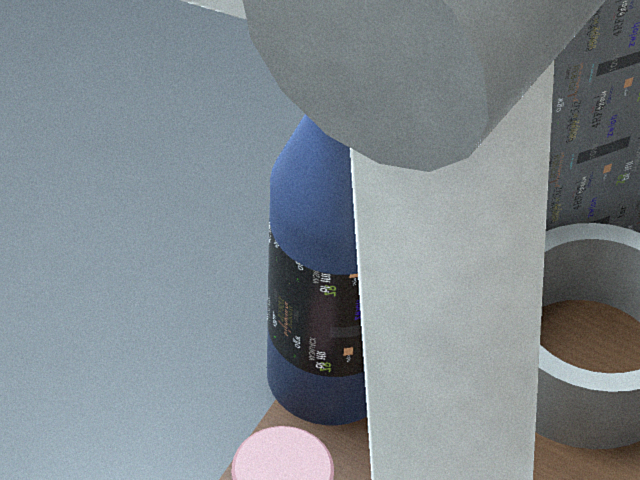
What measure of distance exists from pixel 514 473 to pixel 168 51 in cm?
53.6

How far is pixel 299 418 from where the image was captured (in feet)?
2.713

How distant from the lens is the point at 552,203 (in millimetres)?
835

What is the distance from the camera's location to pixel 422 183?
387 millimetres

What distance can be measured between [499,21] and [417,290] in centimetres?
9.5

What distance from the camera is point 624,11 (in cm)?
74.7

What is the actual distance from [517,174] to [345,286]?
35.3 centimetres

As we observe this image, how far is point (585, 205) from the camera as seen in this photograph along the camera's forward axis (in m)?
0.849

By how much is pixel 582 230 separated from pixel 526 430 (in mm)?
380

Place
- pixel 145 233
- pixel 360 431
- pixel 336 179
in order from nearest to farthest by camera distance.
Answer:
1. pixel 336 179
2. pixel 360 431
3. pixel 145 233

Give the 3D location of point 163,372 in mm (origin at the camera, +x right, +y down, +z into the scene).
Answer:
(-74, 62, 841)

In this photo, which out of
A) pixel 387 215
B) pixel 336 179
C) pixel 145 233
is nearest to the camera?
pixel 387 215

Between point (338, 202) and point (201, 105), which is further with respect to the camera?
point (201, 105)

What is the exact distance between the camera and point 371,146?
0.371m

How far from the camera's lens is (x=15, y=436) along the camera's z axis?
0.817 meters

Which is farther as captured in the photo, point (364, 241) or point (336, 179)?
point (336, 179)

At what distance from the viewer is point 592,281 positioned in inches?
33.97

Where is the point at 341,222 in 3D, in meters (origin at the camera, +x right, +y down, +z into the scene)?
(0.009, -0.007, 0.713)

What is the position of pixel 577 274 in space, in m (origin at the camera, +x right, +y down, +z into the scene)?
(0.124, 0.017, 0.858)

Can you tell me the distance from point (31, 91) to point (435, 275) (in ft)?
1.890

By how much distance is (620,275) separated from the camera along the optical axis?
2.801 ft

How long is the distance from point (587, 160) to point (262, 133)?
0.634 ft

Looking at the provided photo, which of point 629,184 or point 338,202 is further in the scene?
point 629,184
